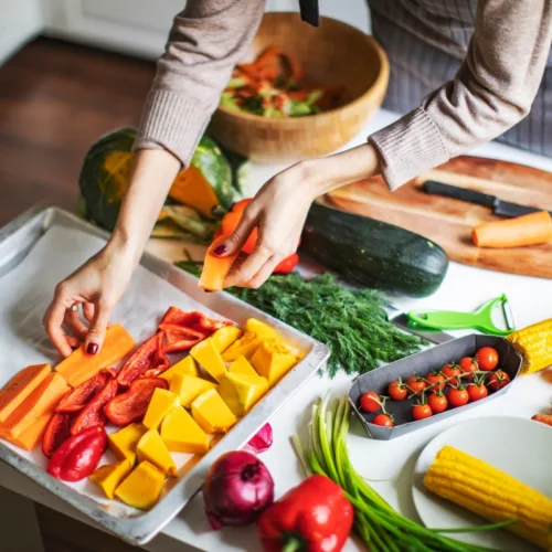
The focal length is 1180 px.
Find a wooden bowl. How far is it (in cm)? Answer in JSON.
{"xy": [322, 67], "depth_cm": 182.6}
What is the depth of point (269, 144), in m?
1.663
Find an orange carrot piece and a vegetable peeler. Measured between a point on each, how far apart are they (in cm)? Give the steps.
Orange carrot piece: pixel (97, 361), depth ~ 140.3 cm
Vegetable peeler: pixel (466, 318), depth ~ 147.6 cm
Difference across the image ~ 45.1 cm
Depth difference = 147.6 - 140.3 = 7.3 cm
Distance = sqrt(difference across the image**2 + depth difference**2) = sqrt(45.1**2 + 7.3**2) = 45.7 cm
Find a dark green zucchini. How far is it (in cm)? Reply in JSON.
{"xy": [373, 252], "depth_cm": 152.3}
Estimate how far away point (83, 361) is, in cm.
140.1
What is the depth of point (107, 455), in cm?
130.6
